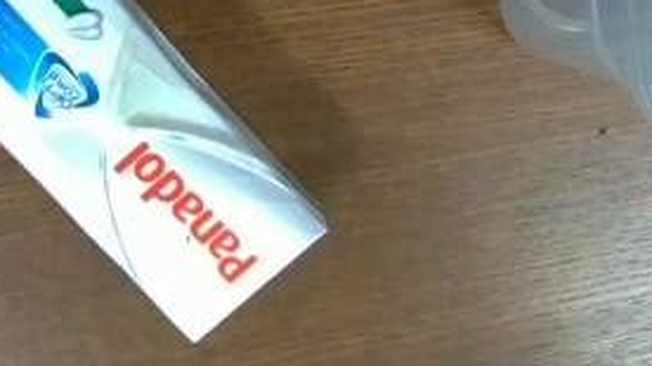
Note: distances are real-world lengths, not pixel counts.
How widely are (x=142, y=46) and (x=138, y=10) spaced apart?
0.013 metres

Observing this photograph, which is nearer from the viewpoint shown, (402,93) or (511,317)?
(402,93)

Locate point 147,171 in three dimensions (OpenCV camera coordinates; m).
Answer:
(-0.048, -0.003, 0.205)

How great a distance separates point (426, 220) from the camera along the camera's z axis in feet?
0.826

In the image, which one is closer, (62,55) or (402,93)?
(62,55)

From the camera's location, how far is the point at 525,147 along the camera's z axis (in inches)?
9.87

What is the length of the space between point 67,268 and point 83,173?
0.155 feet

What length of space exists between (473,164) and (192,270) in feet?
0.314

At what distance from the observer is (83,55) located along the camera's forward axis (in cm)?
19.4

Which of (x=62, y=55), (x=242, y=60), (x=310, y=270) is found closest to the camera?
(x=62, y=55)

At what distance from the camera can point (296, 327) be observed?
9.99 inches

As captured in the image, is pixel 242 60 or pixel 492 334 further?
pixel 492 334

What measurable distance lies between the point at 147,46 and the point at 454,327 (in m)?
0.138

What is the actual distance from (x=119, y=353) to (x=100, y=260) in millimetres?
31

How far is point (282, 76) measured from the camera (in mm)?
233

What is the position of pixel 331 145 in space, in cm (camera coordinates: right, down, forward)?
(0.2, -1.2, 24.1)

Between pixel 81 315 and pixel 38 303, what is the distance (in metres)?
0.014

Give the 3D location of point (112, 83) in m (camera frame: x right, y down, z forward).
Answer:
(-0.056, -0.026, 0.197)

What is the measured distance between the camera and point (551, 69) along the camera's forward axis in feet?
0.806

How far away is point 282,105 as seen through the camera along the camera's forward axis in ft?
0.772

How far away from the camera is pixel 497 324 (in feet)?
0.868

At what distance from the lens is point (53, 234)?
235 millimetres

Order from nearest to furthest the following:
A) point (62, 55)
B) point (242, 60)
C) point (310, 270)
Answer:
point (62, 55)
point (242, 60)
point (310, 270)
